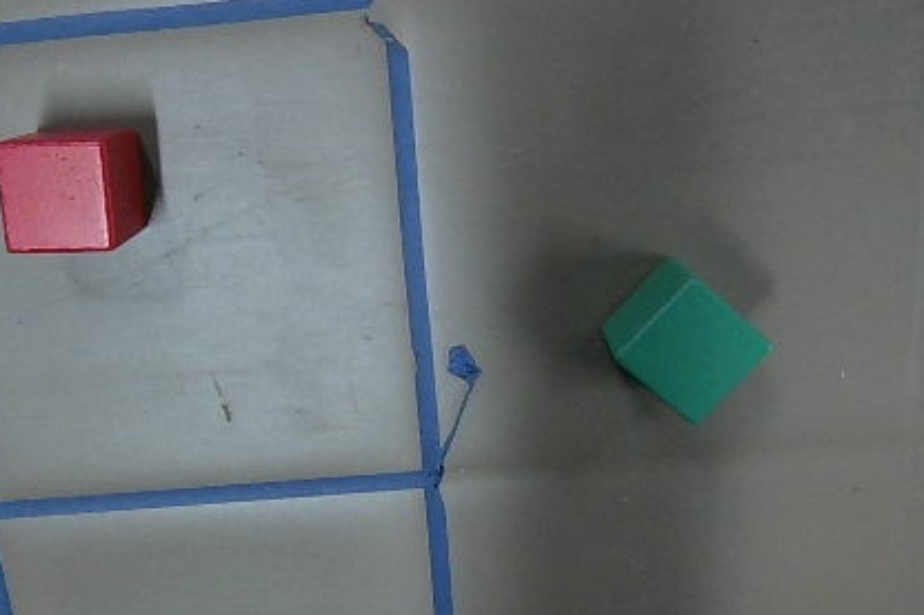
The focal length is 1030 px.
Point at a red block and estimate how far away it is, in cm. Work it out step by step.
Location: (69, 185)
Edge pixels: (1, 195), (143, 186)
Apparent size = √((143 - 1)² + (195 - 186)²) = 142 px
Real size ≈ 6.1 cm
Depth = focal length · real size / apparent size = 1030 · 6.1 / 142 = 44.2 cm
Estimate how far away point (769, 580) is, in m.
0.549
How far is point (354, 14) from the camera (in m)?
0.453
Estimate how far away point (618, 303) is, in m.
0.498
